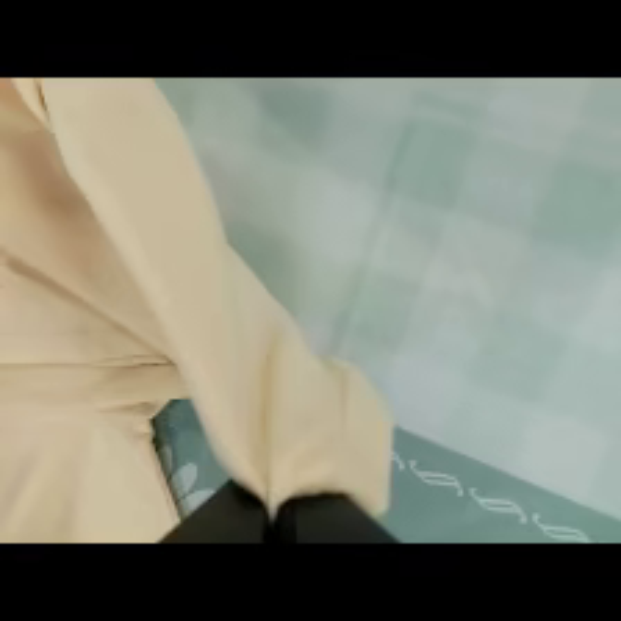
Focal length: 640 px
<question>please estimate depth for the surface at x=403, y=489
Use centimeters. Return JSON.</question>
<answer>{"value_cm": 37.9}</answer>
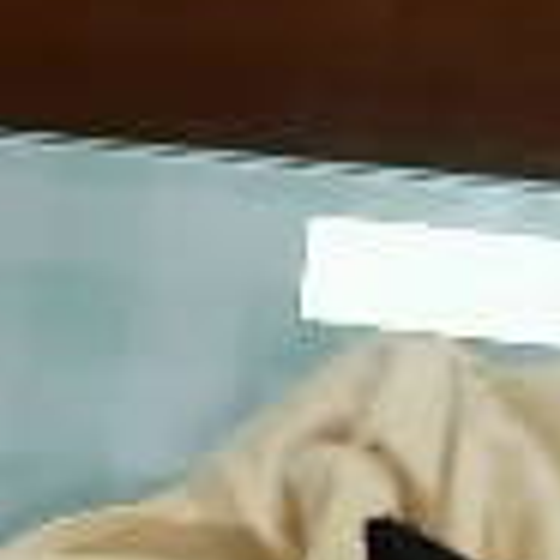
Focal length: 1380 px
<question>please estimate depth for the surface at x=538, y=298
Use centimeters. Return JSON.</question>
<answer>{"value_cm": 53.8}</answer>
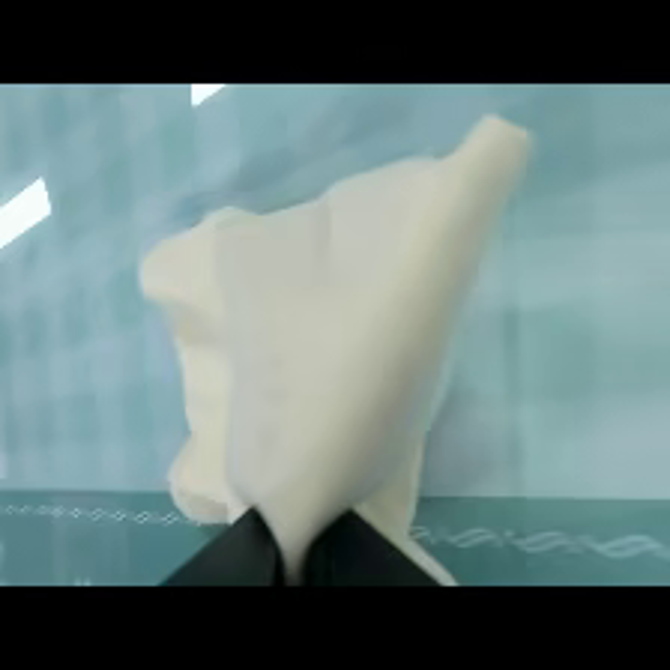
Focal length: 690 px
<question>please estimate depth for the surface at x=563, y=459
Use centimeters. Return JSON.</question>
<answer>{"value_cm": 27.0}</answer>
